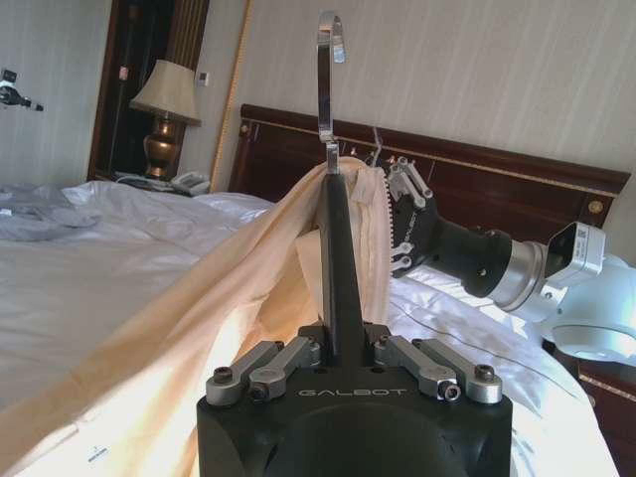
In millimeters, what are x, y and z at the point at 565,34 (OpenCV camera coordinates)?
(992, -846, 1571)

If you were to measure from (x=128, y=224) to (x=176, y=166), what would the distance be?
158.1cm

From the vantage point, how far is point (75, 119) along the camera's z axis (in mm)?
3219

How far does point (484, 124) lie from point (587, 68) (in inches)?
16.37

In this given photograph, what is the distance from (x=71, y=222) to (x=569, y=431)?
1.184 meters

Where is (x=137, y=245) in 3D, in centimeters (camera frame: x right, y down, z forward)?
(-49.0, 0.7, 104.7)

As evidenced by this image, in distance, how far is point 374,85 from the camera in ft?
6.559

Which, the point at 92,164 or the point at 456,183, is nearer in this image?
the point at 456,183

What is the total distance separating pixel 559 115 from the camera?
1.585 metres

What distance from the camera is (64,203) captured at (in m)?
1.251

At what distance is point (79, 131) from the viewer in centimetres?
327.9

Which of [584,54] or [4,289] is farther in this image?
[584,54]

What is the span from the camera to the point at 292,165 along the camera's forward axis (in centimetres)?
220.4

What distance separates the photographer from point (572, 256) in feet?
0.979

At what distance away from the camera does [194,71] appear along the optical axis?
8.772ft

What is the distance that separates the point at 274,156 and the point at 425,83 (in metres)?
0.906

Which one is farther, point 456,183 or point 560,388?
point 456,183
